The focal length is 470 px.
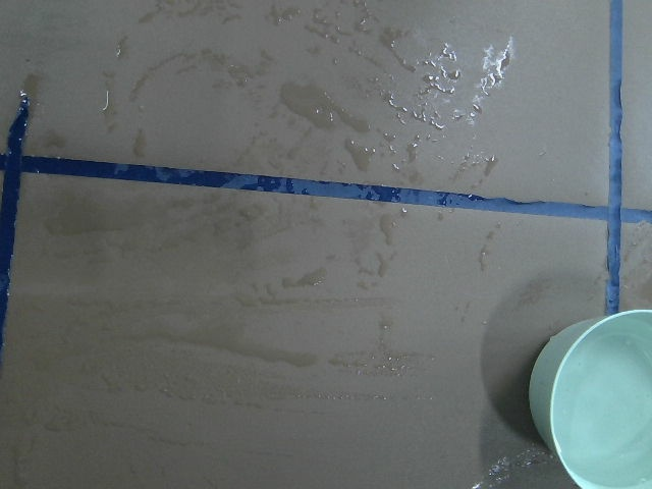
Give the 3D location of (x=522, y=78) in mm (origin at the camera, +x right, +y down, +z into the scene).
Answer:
(136, -117, 329)

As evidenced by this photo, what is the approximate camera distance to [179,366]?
0.29 metres

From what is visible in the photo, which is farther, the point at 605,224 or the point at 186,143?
the point at 605,224

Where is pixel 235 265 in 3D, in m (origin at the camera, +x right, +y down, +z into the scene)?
(-0.057, 0.011, 0.300)

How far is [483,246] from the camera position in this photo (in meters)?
0.32

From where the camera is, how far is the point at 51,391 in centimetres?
28.3

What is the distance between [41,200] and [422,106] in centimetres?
24.9

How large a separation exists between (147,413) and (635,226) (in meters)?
0.35

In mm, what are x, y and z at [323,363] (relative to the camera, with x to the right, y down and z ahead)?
(-2, 74, 303)

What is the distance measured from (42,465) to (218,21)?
11.56 inches

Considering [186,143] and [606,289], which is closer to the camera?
[186,143]

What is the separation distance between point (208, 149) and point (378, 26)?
0.14 m

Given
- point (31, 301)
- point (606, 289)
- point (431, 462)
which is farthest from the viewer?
point (606, 289)

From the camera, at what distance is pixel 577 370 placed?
1.034 feet

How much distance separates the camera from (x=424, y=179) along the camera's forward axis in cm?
31.7

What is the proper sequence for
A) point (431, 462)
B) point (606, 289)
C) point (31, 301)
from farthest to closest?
point (606, 289), point (431, 462), point (31, 301)

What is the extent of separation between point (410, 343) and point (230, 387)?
4.64 inches

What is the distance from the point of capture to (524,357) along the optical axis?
320mm

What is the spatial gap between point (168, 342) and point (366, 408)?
0.431 ft

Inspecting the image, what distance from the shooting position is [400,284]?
12.28 inches

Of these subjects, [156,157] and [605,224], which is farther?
[605,224]

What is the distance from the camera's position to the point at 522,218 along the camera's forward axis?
324mm

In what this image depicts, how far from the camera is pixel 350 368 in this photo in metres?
0.30
